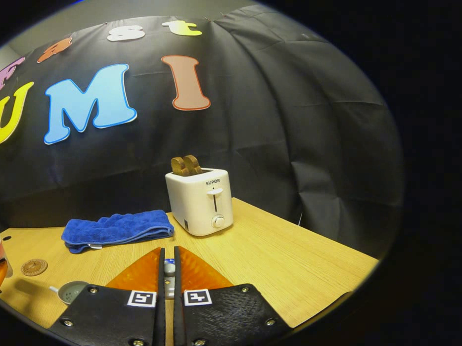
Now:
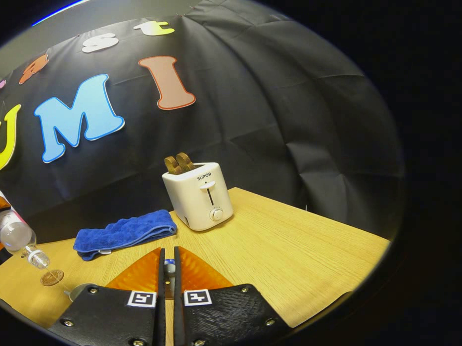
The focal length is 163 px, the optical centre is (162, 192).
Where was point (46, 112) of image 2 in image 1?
[58, 93]
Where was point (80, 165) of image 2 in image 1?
[82, 151]
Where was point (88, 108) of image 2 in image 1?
[102, 95]
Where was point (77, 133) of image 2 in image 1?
[86, 118]
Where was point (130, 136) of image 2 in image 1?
[139, 130]
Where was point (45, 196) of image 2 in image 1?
[39, 180]
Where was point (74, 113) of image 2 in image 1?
[87, 98]
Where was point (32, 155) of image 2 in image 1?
[34, 134]
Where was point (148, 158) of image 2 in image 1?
[153, 156]
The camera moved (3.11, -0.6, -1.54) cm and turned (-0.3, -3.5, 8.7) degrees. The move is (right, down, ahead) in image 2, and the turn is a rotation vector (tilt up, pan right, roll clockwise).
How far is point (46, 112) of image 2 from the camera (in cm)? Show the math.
Match in image 1: (58, 93)
Lens distortion: too large to triangulate
Estimated depth ≈ 46.3 cm
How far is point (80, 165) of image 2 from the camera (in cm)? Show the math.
Match in image 1: (82, 151)
Lens distortion: too large to triangulate
Estimated depth ≈ 53.1 cm
